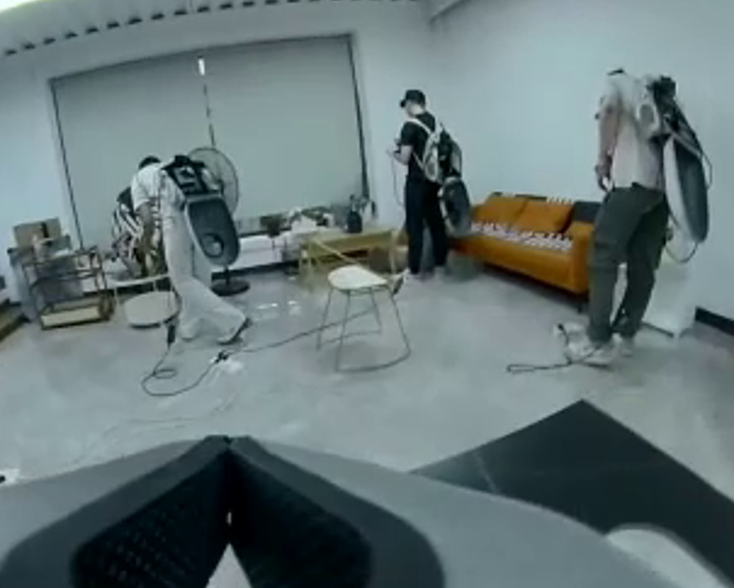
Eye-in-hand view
Quick one: the spot at pixel (431, 171) or the spot at pixel (480, 409), which is farther out from the camera?
(A) the spot at pixel (431, 171) (B) the spot at pixel (480, 409)

(A) the spot at pixel (431, 171)

Estimate how far from the lens the spot at pixel (506, 54) is.
(A) 3.24 metres (B) 4.80 metres (C) 7.10 metres (D) 2.19 metres

(A) 3.24 metres

is the spot at pixel (543, 246) nearer to camera compared to the spot at pixel (202, 414)
(A) No (B) Yes

(A) No

Farther one, the spot at pixel (560, 217) or the spot at pixel (528, 360)?
(A) the spot at pixel (560, 217) (B) the spot at pixel (528, 360)

(A) the spot at pixel (560, 217)

